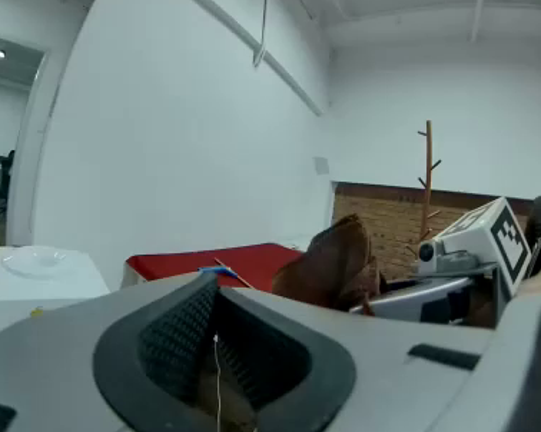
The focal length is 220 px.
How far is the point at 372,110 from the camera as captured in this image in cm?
219.1

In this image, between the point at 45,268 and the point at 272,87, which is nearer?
the point at 45,268

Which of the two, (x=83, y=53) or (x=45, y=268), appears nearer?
(x=45, y=268)

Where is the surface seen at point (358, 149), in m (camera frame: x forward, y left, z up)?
(2.305, -0.978, 0.693)

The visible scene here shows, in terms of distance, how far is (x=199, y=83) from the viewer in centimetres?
93.7

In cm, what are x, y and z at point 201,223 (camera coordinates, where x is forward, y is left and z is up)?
(114.2, 37.3, -4.9)

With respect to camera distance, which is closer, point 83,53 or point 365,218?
point 83,53

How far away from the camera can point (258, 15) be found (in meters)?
1.135

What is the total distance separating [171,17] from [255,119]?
2.678 ft

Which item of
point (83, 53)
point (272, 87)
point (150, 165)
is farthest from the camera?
point (272, 87)

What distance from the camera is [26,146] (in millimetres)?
1258

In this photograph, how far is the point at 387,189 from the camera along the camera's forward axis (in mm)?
2277

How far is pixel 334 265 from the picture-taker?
15.4cm

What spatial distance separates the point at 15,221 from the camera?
1.302 metres

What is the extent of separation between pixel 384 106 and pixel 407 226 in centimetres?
126.6

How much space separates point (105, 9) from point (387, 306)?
1.147m

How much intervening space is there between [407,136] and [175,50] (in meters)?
2.251

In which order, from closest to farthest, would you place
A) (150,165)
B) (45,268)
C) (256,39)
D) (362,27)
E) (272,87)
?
(45,268) < (150,165) < (256,39) < (272,87) < (362,27)

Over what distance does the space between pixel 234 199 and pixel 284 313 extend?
1.281m

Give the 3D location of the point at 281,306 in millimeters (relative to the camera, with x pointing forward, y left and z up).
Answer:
(92, -5, -38)

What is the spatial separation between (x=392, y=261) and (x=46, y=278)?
2.629 meters

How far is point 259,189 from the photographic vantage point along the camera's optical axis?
5.103ft

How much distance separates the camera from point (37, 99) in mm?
1224
